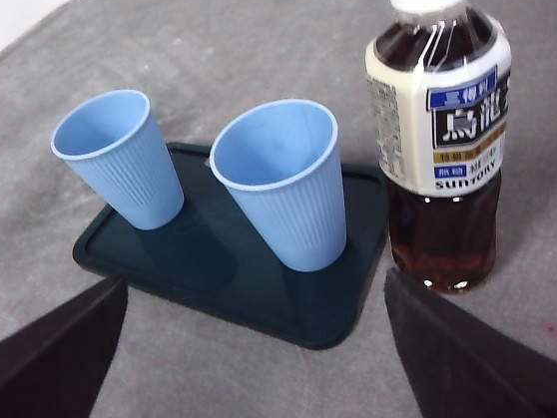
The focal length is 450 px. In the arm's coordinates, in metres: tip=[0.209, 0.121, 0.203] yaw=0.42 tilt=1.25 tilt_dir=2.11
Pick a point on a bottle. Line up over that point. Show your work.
Bottle: pixel (439, 66)
Spot straight below the gripper: below the picture
Error right in the picture ≈ 0.075 m
Error up in the picture ≈ 0.095 m
Picture right, in the arm's axes = (cos(yaw), sin(yaw)) = (cos(0.42), sin(0.42)) = (0.913, 0.408)
Picture up, in the arm's axes = (-sin(yaw), cos(yaw)) = (-0.408, 0.913)
Move = error right × picture right + error up × picture up = 0.075 × (0.913, 0.408) + 0.095 × (-0.408, 0.913) = (0.030, 0.117) m
Goal = tip + move = (0.209, 0.121) + (0.030, 0.117) = (0.239, 0.238) m
Length of the move = √(0.030² + 0.117²) = 0.121 m
Lined up before the move (within 0.02 m)? 0.121 ≥ 0.02, so no
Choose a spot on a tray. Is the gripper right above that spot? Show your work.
Tray: pixel (206, 260)
Spot straight below the gripper: below the picture
Error right in the picture ≈ -0.100 m
Error up in the picture ≈ 0.159 m
Picture right, in the arm's axes = (cos(yaw), sin(yaw)) = (cos(0.42), sin(0.42)) = (0.913, 0.408)
Picture up, in the arm's axes = (-sin(yaw), cos(yaw)) = (-0.408, 0.913)
Move = error right × picture right + error up × picture up = -0.100 × (0.913, 0.408) + 0.159 × (-0.408, 0.913) = (-0.156, 0.104) m
Goal = tip + move = (0.209, 0.121) + (-0.156, 0.104) = (0.053, 0.225) m
Length of the move = √((-0.156)² + 0.104²) = 0.187 m
Lined up (within 0.02 m)? 0.187 ≥ 0.02, so no
